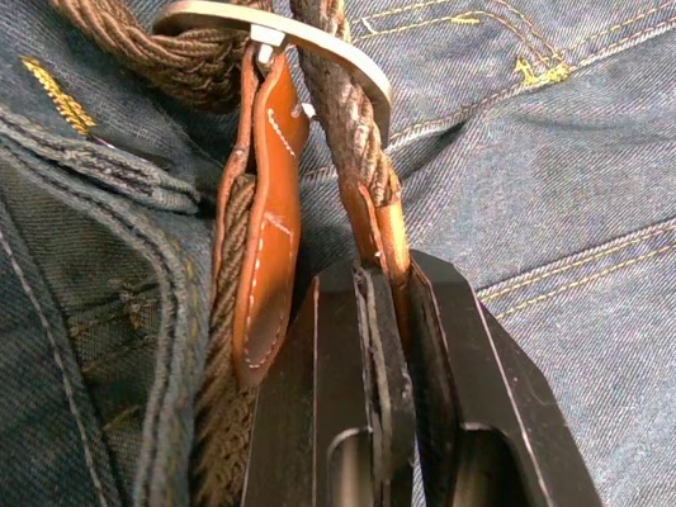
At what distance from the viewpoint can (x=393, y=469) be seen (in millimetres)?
62

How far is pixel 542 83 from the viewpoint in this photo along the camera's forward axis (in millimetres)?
151

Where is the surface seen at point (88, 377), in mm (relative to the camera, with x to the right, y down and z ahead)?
(-49, 24, 99)

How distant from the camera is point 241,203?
0.253 ft

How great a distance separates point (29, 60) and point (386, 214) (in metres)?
0.078

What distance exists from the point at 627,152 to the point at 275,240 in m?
0.129

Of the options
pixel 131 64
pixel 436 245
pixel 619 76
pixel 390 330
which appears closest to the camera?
pixel 390 330

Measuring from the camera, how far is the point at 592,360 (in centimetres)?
13.8

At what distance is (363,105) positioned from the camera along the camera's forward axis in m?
0.081

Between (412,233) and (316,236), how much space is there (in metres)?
0.025

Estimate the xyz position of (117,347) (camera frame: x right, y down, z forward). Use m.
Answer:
(-0.044, 0.019, 0.100)

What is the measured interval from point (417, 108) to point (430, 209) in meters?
0.030

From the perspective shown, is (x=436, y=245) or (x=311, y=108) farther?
(x=436, y=245)

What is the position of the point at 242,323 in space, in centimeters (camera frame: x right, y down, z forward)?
(-1.4, 1.0, 7.3)

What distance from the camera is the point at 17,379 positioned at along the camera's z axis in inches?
3.80

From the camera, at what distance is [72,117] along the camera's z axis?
0.094 metres

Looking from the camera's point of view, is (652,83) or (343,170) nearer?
(343,170)

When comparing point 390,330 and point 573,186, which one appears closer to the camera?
point 390,330

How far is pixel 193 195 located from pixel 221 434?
0.047m

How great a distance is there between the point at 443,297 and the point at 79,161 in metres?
0.065

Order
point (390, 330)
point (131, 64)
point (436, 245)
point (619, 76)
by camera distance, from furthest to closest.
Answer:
point (619, 76) > point (436, 245) > point (131, 64) > point (390, 330)

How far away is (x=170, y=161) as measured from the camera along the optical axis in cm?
10.2

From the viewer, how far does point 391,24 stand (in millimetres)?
142
